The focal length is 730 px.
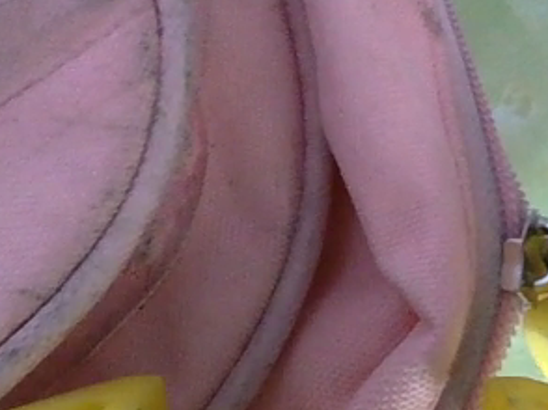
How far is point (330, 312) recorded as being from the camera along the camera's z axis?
105mm

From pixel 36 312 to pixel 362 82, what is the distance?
0.167 ft

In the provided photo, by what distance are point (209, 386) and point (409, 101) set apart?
0.048 metres

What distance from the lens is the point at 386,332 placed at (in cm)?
9.9

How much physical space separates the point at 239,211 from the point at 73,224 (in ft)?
0.081

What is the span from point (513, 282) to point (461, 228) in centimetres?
1.2

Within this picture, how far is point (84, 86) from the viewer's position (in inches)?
3.76

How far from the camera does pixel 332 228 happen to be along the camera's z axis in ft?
0.360

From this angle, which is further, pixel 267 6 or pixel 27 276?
pixel 267 6

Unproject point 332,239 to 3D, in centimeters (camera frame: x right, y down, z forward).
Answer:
(0.9, 0.5, 10.9)

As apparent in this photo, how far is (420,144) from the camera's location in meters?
0.097

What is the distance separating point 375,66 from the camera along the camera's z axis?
100 millimetres

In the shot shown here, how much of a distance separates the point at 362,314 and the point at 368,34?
39 mm

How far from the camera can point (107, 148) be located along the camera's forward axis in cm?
9.4

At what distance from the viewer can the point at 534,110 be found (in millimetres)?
206

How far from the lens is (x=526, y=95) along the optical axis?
8.13 inches

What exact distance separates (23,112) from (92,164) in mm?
12

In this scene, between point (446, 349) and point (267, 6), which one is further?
point (267, 6)

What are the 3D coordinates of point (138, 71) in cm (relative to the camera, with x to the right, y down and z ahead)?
(-1.7, -1.7, 9.5)

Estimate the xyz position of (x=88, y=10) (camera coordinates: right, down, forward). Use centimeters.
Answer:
(-2.4, -2.6, 9.5)
